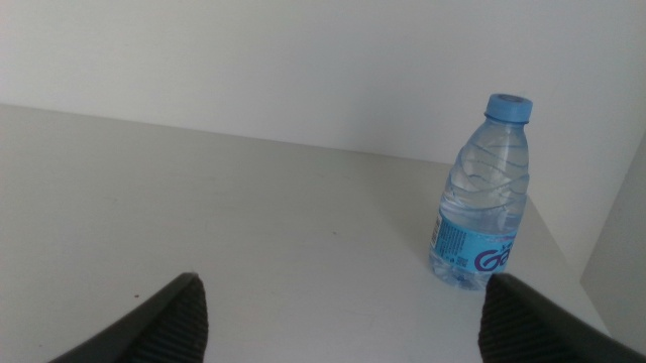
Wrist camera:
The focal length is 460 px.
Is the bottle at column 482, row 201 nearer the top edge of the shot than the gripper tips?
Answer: Yes.
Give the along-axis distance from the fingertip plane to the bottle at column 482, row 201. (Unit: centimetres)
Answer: 22.6 centimetres or so.
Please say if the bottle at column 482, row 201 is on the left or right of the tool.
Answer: Right, that's it.
